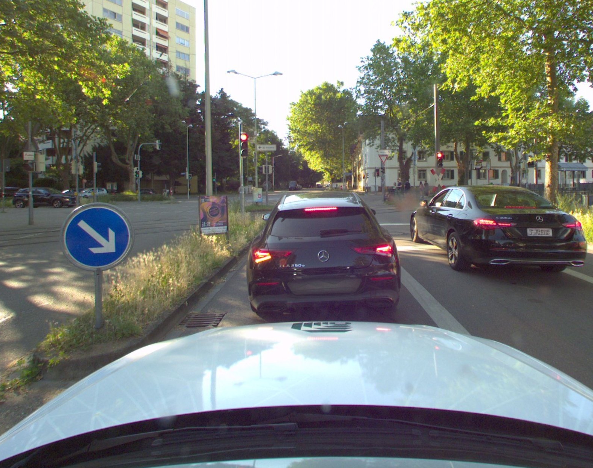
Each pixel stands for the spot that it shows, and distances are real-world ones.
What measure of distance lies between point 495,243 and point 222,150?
58351mm

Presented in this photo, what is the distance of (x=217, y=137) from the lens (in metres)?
57.1

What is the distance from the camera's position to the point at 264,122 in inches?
2633

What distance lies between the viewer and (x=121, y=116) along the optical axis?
42.2m

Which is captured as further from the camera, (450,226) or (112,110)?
(112,110)

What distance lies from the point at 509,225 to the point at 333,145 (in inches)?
2287

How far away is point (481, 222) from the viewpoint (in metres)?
5.43

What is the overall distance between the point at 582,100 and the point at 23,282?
61509mm

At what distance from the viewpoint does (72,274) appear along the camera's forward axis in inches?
283

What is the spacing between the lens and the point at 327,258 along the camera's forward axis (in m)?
3.74

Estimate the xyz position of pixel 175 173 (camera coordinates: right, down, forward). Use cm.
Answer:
(-1896, -953, 5809)

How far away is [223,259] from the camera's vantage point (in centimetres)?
707

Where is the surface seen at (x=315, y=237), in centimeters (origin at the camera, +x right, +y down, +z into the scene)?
(21, 2, 385)

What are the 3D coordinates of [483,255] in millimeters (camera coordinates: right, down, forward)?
(2775, 301, 5353)

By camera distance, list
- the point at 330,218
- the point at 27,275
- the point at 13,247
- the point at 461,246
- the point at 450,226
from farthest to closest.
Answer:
the point at 13,247 → the point at 27,275 → the point at 450,226 → the point at 461,246 → the point at 330,218

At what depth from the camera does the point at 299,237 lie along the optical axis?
12.4ft

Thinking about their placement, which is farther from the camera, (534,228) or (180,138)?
(180,138)

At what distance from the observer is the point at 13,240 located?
39.7ft

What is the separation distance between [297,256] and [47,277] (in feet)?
18.3

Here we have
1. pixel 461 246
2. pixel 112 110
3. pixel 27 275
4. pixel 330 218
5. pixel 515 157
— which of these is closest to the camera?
pixel 330 218

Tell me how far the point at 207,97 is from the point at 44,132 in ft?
124

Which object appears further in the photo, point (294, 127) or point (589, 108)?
point (294, 127)

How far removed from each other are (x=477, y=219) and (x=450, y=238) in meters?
0.94
